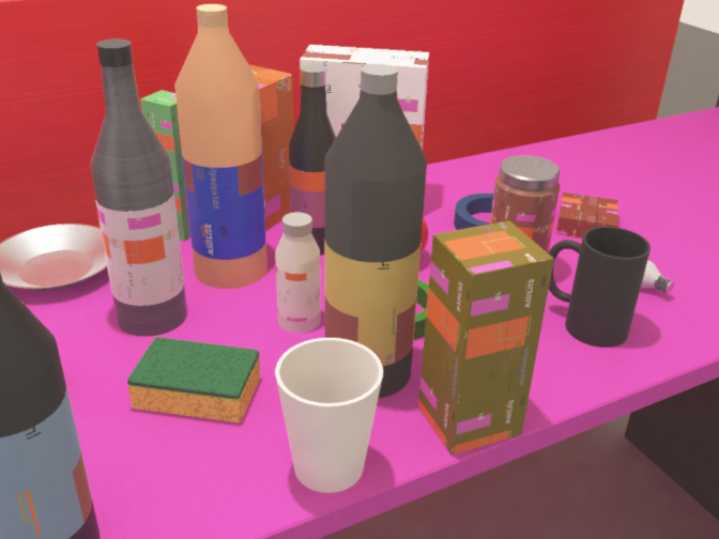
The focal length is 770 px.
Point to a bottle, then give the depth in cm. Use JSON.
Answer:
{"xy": [310, 151], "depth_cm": 90.6}

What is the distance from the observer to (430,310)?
674mm

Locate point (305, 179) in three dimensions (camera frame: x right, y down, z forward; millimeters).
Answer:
(-64, -108, 925)

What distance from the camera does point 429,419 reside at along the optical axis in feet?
2.37

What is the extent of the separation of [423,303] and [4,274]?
0.49 m

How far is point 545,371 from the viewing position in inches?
31.24

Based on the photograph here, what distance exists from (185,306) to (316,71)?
301 millimetres

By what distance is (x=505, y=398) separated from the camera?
678 mm

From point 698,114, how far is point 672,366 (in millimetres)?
820

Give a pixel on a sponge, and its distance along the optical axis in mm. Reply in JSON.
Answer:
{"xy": [195, 379], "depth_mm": 717}

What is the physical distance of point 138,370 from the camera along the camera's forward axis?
2.379 ft

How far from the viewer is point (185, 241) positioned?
1003 millimetres

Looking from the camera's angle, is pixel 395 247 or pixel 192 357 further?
pixel 192 357

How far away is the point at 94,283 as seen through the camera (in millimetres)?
912

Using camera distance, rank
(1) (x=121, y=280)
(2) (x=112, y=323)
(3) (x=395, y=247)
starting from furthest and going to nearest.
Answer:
1. (2) (x=112, y=323)
2. (1) (x=121, y=280)
3. (3) (x=395, y=247)

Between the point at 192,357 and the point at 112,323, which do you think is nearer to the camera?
the point at 192,357

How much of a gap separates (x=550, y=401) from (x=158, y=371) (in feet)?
1.24

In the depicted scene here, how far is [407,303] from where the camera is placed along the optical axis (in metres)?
0.71

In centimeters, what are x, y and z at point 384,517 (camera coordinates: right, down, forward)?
(5.6, 55.5, 173.5)
